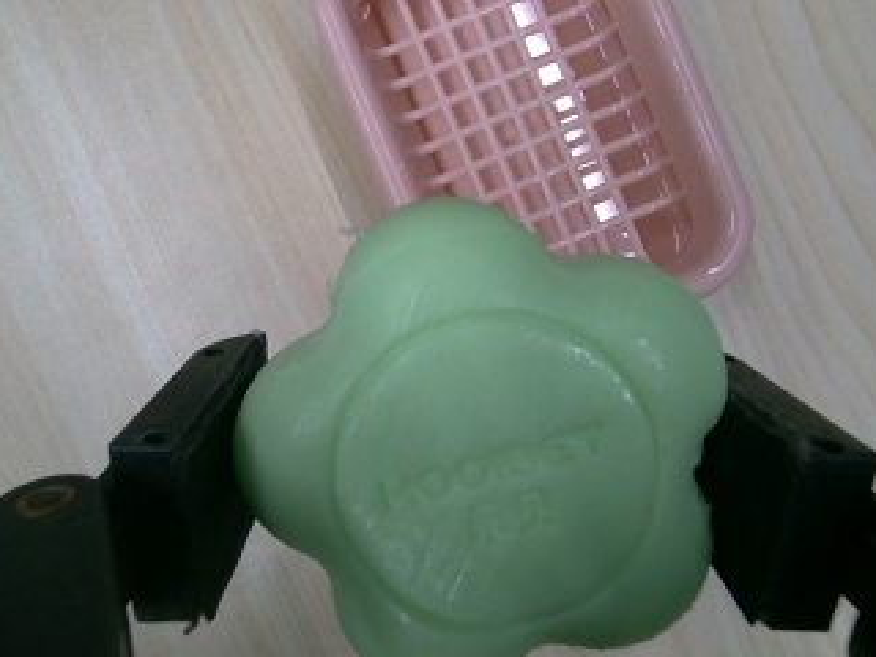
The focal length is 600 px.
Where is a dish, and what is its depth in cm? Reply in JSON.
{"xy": [532, 124], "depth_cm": 16.7}
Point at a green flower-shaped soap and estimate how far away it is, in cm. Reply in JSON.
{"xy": [483, 447], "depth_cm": 6.4}
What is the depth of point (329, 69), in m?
0.182
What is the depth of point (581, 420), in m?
0.064
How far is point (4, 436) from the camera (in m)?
0.185
